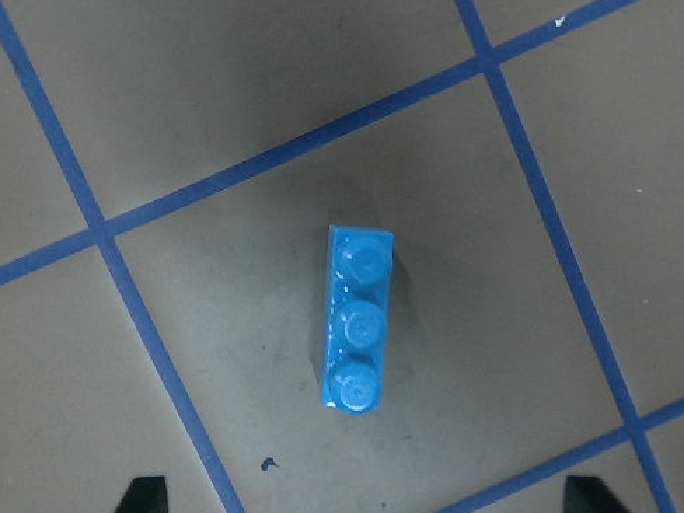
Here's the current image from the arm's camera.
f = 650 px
In camera coordinates, pixel <317, 58> has a depth of 0.363 metres.
Pixel <635, 115> sits 0.384 metres from the camera.
The depth of pixel <45, 32> is 0.348 metres.
A straight line from pixel <45, 32> to pixel <635, 115> would be 0.336 metres long.
